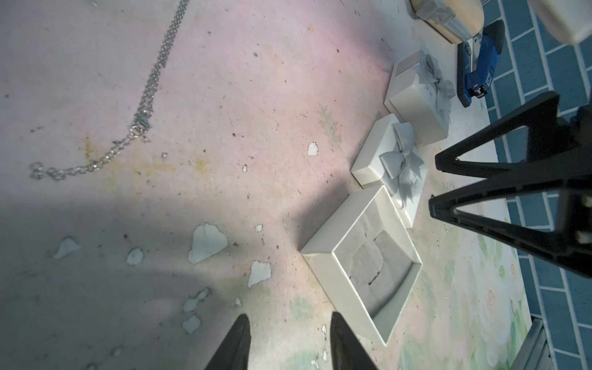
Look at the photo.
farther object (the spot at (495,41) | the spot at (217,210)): the spot at (495,41)
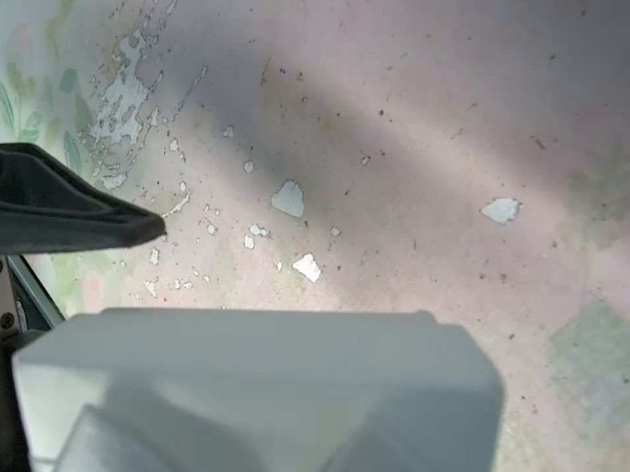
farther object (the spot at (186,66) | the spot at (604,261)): the spot at (186,66)
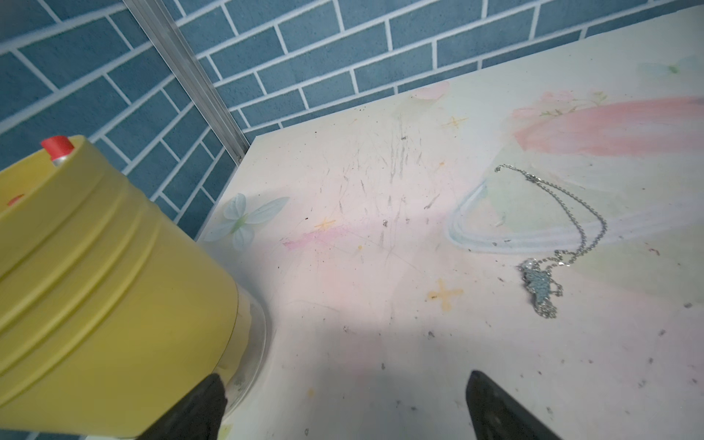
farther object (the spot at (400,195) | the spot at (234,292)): the spot at (400,195)
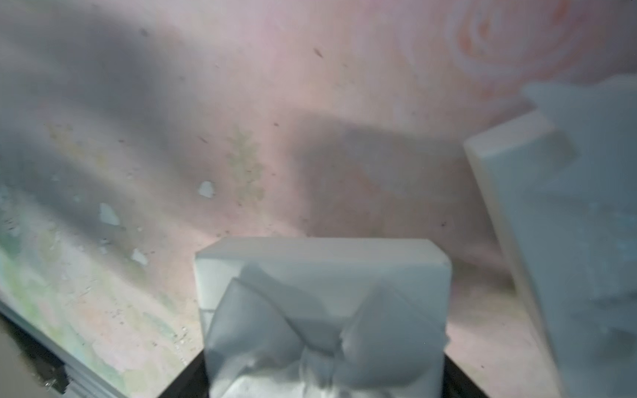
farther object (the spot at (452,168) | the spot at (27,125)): the spot at (27,125)
